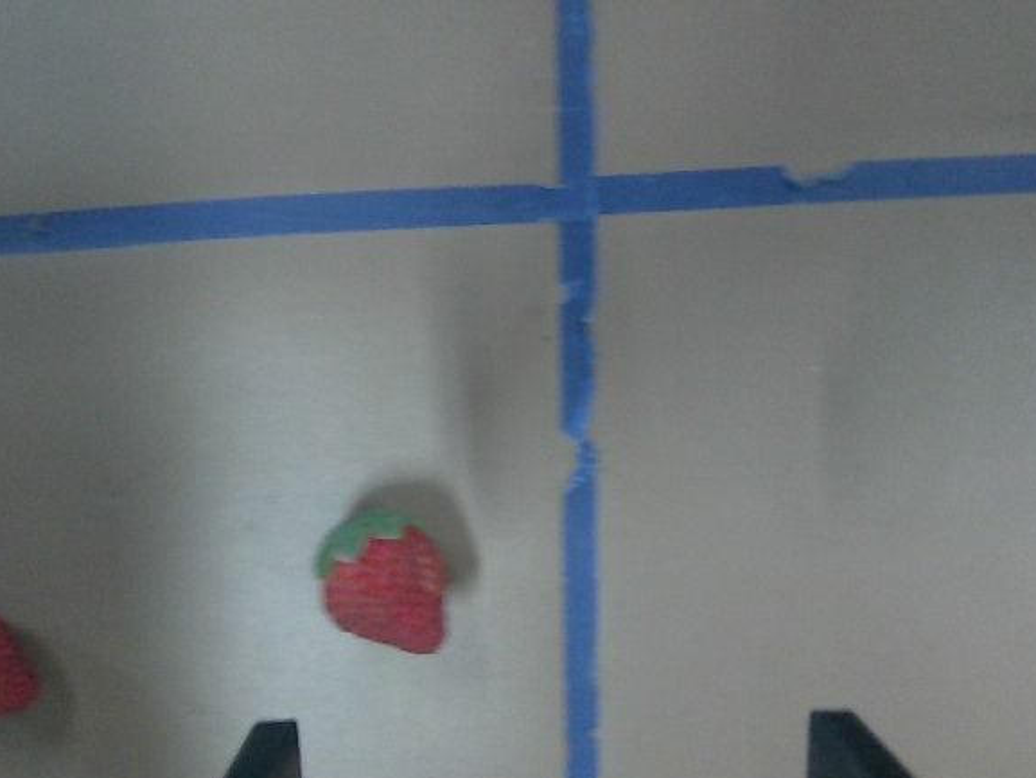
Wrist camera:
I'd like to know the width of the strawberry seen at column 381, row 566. about 0.030 metres
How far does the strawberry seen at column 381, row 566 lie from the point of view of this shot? about 0.199 metres
